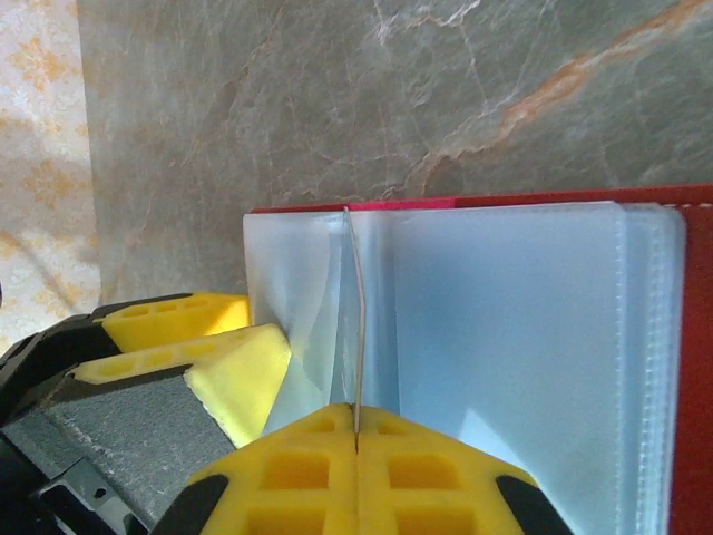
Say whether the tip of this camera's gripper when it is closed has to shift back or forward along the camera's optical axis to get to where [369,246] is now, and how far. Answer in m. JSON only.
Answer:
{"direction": "forward", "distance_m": 0.028}

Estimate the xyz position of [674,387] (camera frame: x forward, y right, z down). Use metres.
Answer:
(0.070, 0.051, 0.020)

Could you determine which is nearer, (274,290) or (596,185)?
(596,185)

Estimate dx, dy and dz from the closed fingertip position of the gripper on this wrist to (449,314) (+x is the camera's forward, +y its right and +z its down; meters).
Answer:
(0.009, 0.020, -0.023)

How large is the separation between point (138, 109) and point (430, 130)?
0.28m

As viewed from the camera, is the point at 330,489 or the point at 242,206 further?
the point at 242,206

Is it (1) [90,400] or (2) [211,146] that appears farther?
(2) [211,146]

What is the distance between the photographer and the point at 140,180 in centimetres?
33.0

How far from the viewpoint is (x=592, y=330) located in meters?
0.08

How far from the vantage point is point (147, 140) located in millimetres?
306

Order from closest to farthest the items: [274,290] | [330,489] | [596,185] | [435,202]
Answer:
1. [330,489]
2. [596,185]
3. [435,202]
4. [274,290]

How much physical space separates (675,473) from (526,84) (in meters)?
0.08

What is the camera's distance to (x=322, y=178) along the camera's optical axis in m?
0.15

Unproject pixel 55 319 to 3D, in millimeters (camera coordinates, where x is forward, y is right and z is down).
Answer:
(560, -397, 72)

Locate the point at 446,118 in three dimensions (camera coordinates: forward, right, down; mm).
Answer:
(108, 21, -36)

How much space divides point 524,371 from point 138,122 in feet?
1.08

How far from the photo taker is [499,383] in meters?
0.09

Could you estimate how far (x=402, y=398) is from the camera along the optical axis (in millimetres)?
119

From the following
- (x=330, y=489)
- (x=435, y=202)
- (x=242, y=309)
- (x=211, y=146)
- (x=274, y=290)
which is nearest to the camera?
(x=330, y=489)

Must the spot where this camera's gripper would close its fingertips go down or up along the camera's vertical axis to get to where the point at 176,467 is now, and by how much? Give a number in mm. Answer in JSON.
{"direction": "down", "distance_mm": 24}

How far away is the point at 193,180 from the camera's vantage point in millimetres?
245

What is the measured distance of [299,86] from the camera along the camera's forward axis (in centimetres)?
15.5

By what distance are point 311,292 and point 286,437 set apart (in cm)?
7.1

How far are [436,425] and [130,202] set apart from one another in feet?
1.12

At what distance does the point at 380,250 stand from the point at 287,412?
0.08m

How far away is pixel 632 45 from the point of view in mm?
76

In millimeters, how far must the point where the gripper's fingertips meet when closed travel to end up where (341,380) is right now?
44
